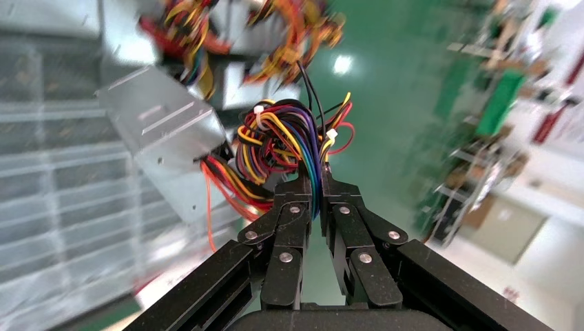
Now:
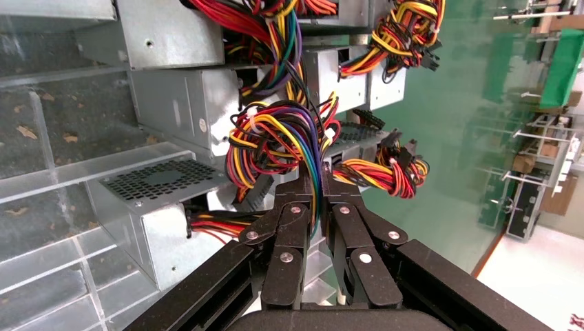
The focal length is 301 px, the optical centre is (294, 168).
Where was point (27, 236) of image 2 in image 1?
[7, 150]
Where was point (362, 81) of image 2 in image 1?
[260, 91]
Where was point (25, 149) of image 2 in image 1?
[17, 93]
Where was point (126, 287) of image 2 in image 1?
[71, 200]
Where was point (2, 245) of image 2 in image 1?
out of view
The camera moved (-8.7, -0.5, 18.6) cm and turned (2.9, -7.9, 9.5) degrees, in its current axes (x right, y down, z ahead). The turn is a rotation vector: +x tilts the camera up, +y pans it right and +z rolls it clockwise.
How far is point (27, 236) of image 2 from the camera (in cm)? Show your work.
Same point in image 1: (7, 150)
Lens distortion: small
Without the rotation = (7, 150) rotated by (-2.9, 7.9, -9.5) degrees = (79, 206)
Shift in x = 79 - 27 = 52 px
Pixels from centre = 79 - 294 = -215 px
Depth = (focal length * move right - pixels from centre * move ahead) / shift = (301 * (-8.7) - (-215) * 18.6) / 52 = (-2618.7 - (-3999)) / 52 = 1380.3 / 52 = 26.5 cm
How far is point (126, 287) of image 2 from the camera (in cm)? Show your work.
Same point in image 1: (71, 200)
Lens distortion: small
Without the rotation = (71, 200) rotated by (-2.9, 7.9, -9.5) degrees = (136, 243)
Shift in y = 243 - 287 = -44 px
Pixels from centre = 243 - 168 = 75 px
Depth = (focal length * move down - pixels from centre * move ahead) / shift = (301 * (-0.5) - 75 * 18.6) / (-44) = (-150.5 - 1395) / (-44) = -1545.5 / (-44) = 35.1 cm
